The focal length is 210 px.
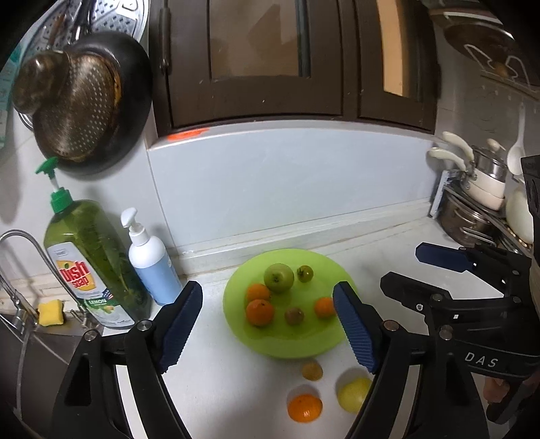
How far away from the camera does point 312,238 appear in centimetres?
42.5

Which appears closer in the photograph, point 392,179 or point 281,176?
point 281,176

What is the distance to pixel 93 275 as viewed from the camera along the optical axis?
0.643 ft

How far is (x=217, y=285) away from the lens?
14.42 inches

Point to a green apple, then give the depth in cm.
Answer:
(278,277), 32.2 cm

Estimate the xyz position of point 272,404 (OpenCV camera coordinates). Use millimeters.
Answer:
(7, 222, 193)

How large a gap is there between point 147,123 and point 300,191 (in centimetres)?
28.8

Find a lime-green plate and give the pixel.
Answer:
(304,341)

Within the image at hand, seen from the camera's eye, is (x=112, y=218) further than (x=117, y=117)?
Yes

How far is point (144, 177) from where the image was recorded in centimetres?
27.4

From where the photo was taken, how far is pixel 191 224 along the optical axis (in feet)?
1.132

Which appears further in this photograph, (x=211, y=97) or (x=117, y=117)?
(x=211, y=97)

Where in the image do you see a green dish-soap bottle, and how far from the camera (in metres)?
[91,263], 0.191 metres

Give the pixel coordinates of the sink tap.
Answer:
(40, 249)

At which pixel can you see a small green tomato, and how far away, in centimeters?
(304, 273), 34.8 centimeters

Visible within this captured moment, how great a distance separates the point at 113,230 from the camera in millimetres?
245

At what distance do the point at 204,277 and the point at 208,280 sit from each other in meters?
0.013

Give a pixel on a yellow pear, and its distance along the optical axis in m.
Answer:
(354, 393), 0.163 m

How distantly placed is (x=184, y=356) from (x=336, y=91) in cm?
54.7

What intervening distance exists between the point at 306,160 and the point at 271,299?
243mm

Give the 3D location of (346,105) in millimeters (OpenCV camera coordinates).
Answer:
(168, -263, 359)

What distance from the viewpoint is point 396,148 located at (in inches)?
14.68

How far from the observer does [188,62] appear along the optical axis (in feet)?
0.803
